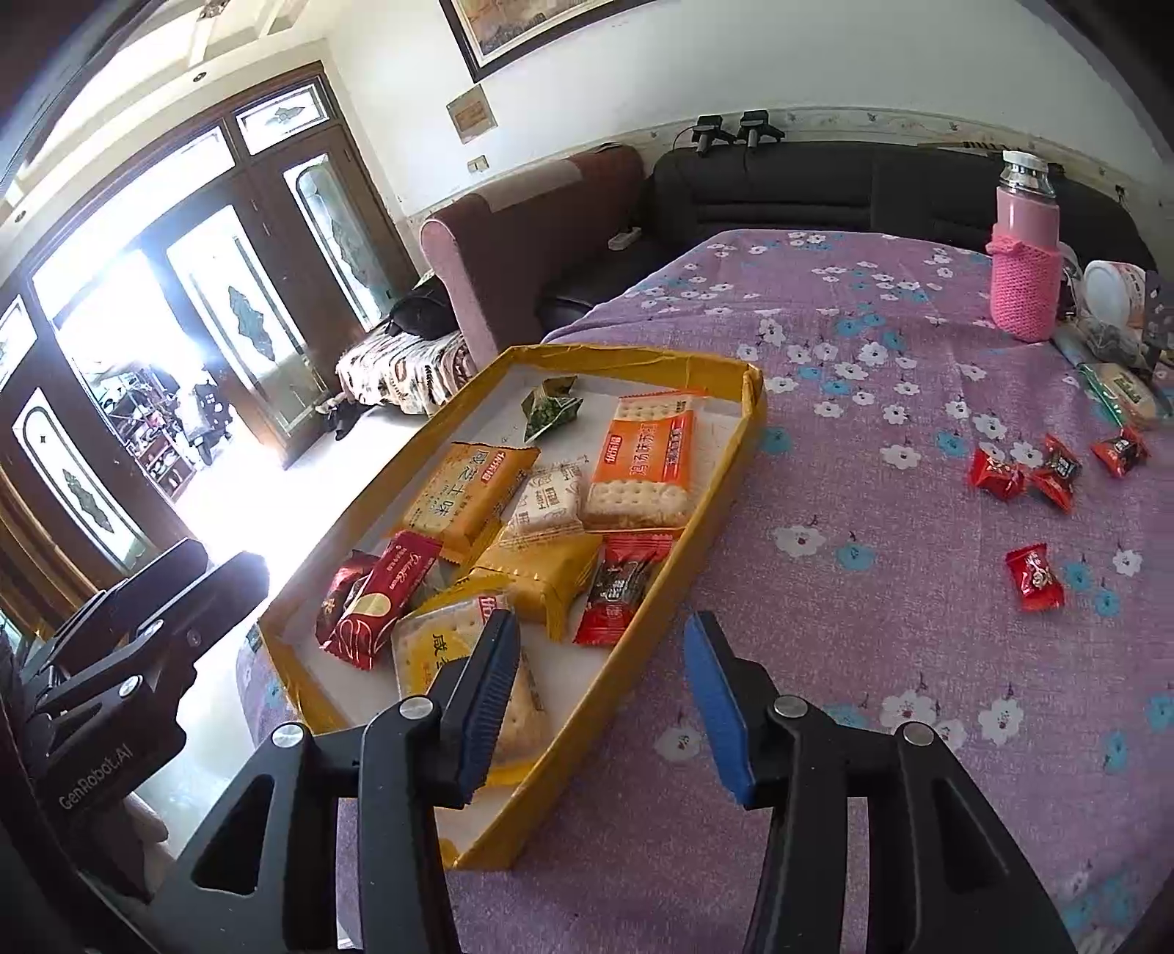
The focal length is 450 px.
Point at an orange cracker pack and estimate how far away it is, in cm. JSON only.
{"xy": [642, 472], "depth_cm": 26.1}
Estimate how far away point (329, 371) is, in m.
2.64
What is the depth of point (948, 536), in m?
0.19
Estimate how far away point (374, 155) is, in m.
2.21
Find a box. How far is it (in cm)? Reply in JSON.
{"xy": [601, 680], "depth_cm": 16.1}
